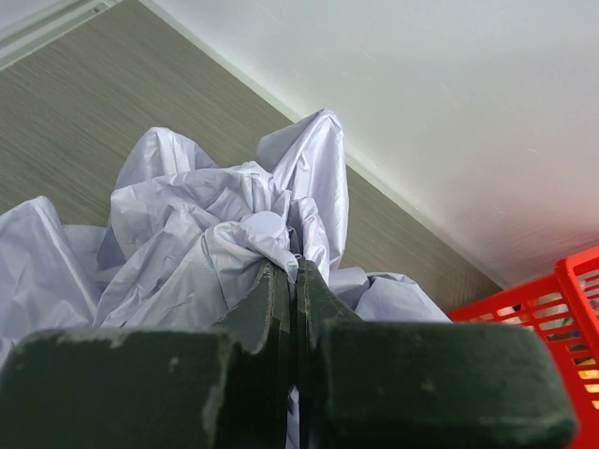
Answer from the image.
[request] What's the depth of the point at x=583, y=244 in this frame (centimetres)? Tell me briefly.
[reply] About 64.0 centimetres.
[request] What's the depth of the point at x=446, y=175 in this frame (centimetres)? Tell me briefly.
[reply] About 63.7 centimetres.
[request] What's the depth of the point at x=216, y=263 in this frame (centimetres)? Tell me briefly.
[reply] About 16.2 centimetres.
[request] What's the depth of the point at x=180, y=99 in this frame (centimetres)? Tell me briefly.
[reply] About 52.7 centimetres.
